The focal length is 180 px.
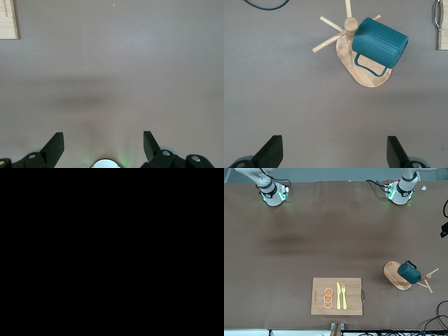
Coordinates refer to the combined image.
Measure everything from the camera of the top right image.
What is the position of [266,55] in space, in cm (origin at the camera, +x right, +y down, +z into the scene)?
(-23.9, -9.8, 61.7)

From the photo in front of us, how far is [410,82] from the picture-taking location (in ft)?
1.97

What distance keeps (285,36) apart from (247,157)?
468 millimetres

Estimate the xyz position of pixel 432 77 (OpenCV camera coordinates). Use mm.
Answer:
(334, -23, 593)

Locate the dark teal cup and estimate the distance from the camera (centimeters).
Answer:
(381, 43), 34.2 centimeters

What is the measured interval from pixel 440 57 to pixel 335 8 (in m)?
0.39

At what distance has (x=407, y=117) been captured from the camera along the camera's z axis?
619mm

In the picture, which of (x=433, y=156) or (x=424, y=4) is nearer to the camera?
(x=424, y=4)

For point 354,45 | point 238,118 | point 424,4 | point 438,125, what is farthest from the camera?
point 238,118

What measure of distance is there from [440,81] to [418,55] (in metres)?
0.12

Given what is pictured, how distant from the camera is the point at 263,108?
2.118 ft

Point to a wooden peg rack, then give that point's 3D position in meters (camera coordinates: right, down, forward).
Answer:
[369, 77], at (0.116, -0.021, 0.602)

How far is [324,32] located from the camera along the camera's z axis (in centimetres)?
59.4

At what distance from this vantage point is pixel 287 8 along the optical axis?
590mm

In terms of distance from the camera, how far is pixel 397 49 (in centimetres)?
33.4

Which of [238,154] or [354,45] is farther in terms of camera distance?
[238,154]

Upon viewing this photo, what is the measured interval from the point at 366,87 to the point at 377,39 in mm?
289

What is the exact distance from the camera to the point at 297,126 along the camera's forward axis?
64.9 centimetres

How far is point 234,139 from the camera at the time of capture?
0.67m
